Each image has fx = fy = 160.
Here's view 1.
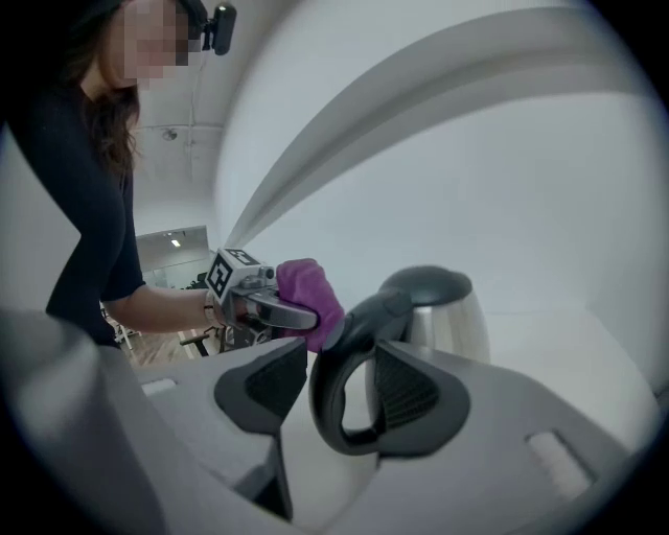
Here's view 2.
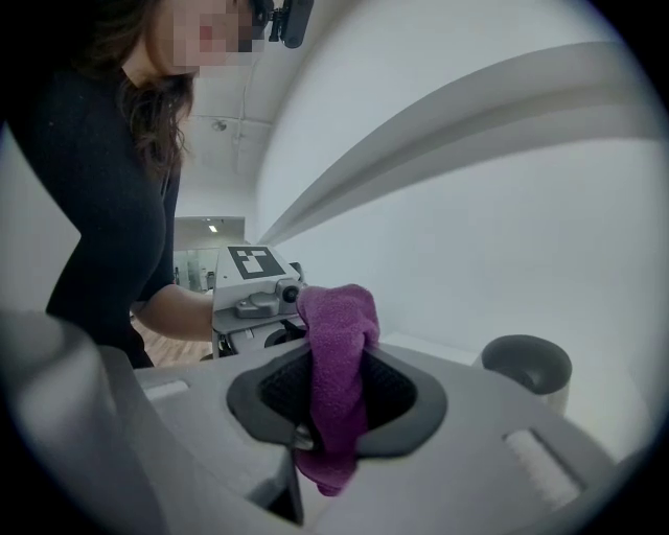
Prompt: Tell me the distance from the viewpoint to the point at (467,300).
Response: Depth: 37.6 centimeters.

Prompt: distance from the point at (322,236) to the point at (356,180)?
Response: Roughly 43.2 centimeters in a straight line.

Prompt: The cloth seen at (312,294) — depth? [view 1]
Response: I'd estimate 20.3 centimeters.

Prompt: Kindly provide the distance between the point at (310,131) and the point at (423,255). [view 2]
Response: 88.8 centimeters

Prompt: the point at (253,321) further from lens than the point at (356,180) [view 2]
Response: no

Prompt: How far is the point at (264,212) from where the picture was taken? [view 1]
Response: Roughly 113.3 centimeters from the viewpoint.

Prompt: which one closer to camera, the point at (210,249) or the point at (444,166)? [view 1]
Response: It looks like the point at (444,166) is nearer.

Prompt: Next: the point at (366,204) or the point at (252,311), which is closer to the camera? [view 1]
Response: the point at (252,311)

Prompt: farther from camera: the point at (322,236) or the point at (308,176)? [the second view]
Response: The point at (322,236) lies farther out.

